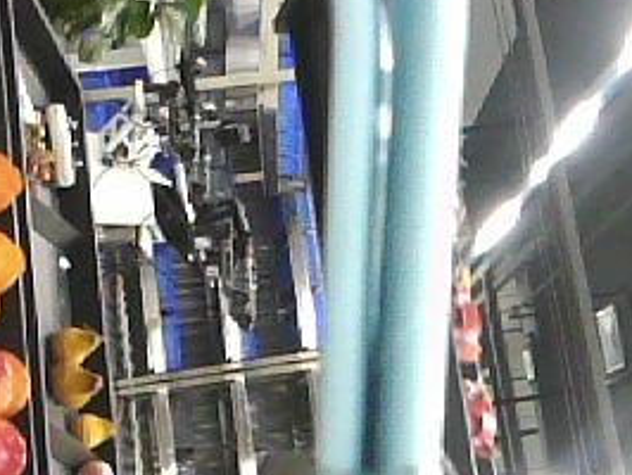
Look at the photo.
Could you work out the distance between the surface at 367,321 and the flat loop handle at 376,193?
I'd say 1.3 cm.
how far away is the surface at 428,172 from the camera in this shot
Maybe 11.2 cm.
What's the front-to-back distance from the flat loop handle at 376,193 to the surface at 15,445, relative to the camera?
145.3 cm more distance.
